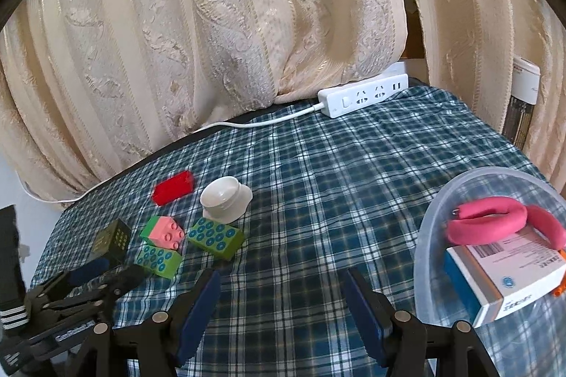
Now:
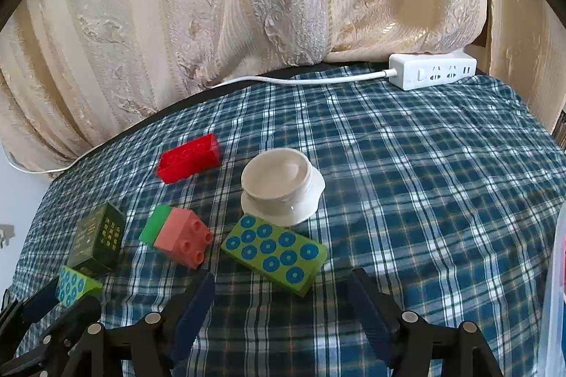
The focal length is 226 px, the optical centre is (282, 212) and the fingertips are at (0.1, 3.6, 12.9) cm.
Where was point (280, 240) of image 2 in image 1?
[217, 229]
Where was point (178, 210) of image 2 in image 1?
[163, 218]
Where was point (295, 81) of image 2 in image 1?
[250, 124]
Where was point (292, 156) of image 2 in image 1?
[229, 180]
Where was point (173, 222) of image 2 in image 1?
[160, 224]
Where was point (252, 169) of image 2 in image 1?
[207, 190]
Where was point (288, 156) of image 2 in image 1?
[227, 180]
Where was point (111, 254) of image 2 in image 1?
[121, 252]
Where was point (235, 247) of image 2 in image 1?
[193, 235]
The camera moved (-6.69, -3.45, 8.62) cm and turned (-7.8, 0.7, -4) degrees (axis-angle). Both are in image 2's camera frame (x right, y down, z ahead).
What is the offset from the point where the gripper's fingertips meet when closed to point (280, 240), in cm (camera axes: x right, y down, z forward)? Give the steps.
Same point in image 1: (217, 229)
Lens distortion: small
Without the rotation = (217, 229) rotated by (7.8, -0.7, 4) degrees = (214, 194)
Parallax in x = 214 − 280 = -66 px
Pixels from centre = 214 − 282 = -68 px
Depth = (focal length × move right − pixels from centre × move ahead) ÷ parallax = (226 × (-6.69) − (-68) × 8.62) ÷ (-66) = (-1511.94 − (-586.16)) ÷ (-66) = -925.78 ÷ (-66) = 14.0 cm
Right of the camera = (x − centre x) × depth ÷ focal length = (280 − 282) × 14.0 ÷ 226 = -0.1 cm
Down from the camera = (y − centre y) × depth ÷ focal length = (240 − 212) × 14.0 ÷ 226 = 1.7 cm
From the fingertips = (right, down, depth) − fingertips = (-0.1, 1.7, 14.0) − (0.1, 3.6, 12.9) = (-0.2, -1.9, 1.1) cm
Would the fingertips close on that exact spot? no
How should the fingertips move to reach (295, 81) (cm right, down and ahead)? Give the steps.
Same point in image 1: (250, 124)
Lens distortion: too large to triangulate
Depth ≈ 26.2 cm
Right of the camera ≈ 1.6 cm
Down from the camera ≈ -17.5 cm
From the fingertips = (right, down, depth) − fingertips = (1.6, -17.5, 26.2) − (0.1, 3.6, 12.9) = (1.5, -21.1, 13.3) cm
Would the fingertips close on that exact spot? no
